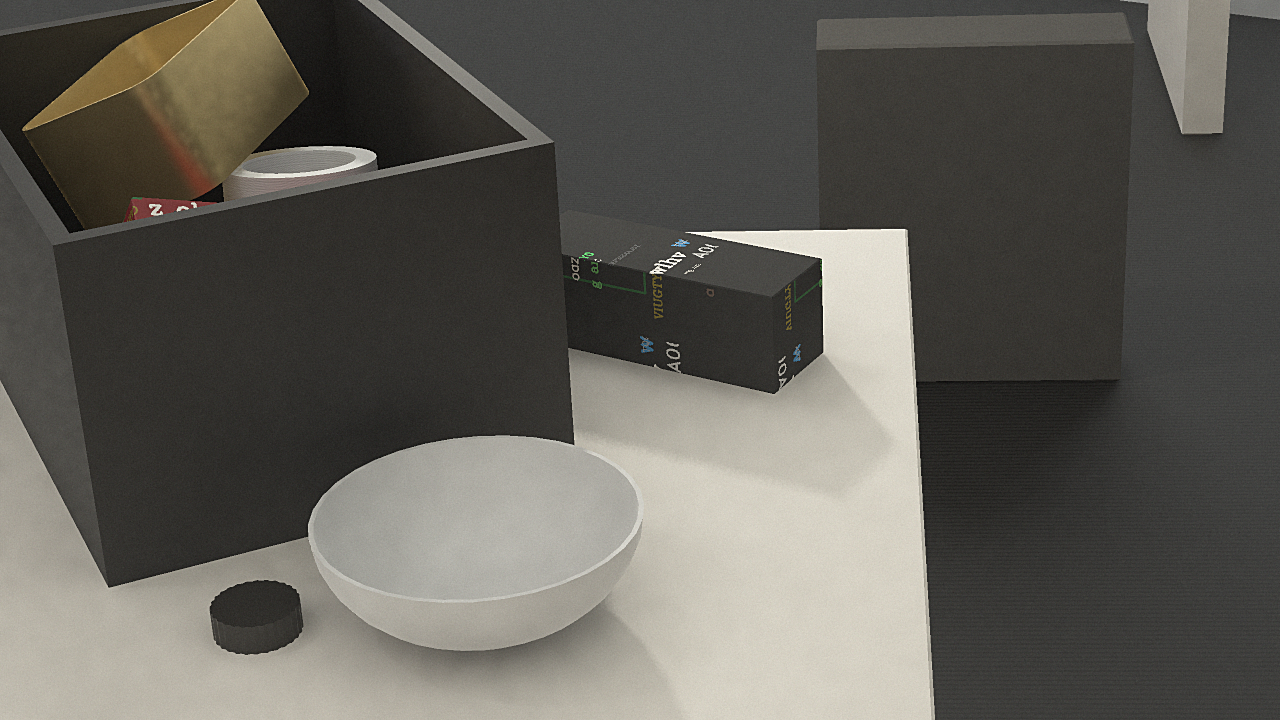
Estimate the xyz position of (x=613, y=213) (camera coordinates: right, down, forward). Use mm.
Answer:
(-43, -237, 4061)

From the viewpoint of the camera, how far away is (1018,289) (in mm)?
3389

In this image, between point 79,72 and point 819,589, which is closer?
point 819,589

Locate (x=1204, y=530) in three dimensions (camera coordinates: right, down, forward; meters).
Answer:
(0.691, 0.209, 3.070)

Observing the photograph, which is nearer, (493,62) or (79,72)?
(79,72)

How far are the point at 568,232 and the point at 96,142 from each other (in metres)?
0.330

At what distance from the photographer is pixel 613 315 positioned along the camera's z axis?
170.8cm

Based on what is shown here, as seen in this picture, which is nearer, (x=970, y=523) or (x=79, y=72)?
(x=79, y=72)

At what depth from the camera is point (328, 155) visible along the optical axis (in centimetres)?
169.6

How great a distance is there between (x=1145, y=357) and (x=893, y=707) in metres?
2.256

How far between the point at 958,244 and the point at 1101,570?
0.563 metres

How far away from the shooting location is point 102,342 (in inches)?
55.77

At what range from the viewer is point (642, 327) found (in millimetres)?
1699

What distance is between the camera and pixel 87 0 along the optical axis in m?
5.229

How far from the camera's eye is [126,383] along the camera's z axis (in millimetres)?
1432

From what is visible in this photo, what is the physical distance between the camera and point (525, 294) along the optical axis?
4.987ft

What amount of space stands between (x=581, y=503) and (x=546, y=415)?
0.329 feet
